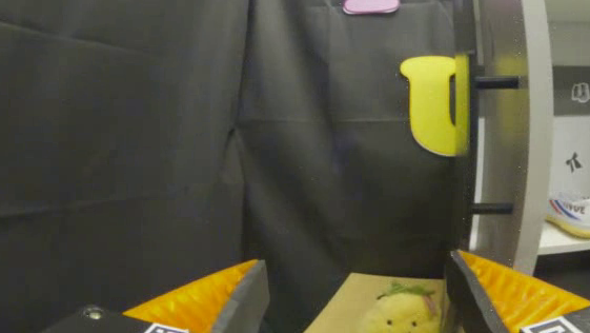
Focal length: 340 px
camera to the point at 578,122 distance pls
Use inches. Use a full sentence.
Looking through the camera, the point at 578,122 is about 22.6in away.
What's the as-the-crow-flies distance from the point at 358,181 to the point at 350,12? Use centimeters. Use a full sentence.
Measured in 3D, the distance from the point at 358,181 to the point at 350,12 is 64.5cm.
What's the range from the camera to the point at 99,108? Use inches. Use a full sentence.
The distance between the lens and the point at 99,108 is 28.5in.
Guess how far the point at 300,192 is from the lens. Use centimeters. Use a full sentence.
From the viewpoint of this photo, the point at 300,192 is 112.7cm away.
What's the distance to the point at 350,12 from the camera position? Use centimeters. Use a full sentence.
From the viewpoint of this photo, the point at 350,12 is 100.5cm away.
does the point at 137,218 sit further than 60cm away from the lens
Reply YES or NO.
YES
